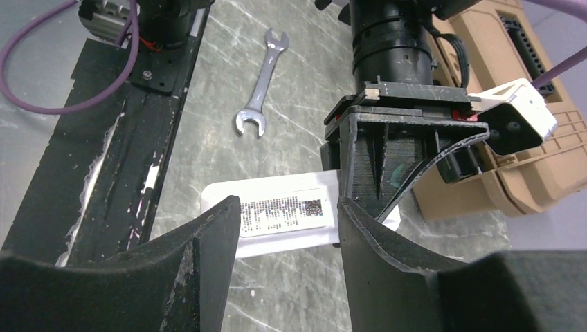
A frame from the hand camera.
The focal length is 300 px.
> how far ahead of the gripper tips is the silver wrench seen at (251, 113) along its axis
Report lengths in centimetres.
Looks like 27.4 centimetres.
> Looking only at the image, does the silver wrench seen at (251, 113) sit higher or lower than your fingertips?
The silver wrench seen at (251, 113) is higher in the image.
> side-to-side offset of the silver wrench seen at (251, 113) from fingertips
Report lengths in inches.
About 2.7 inches to the left, I think.
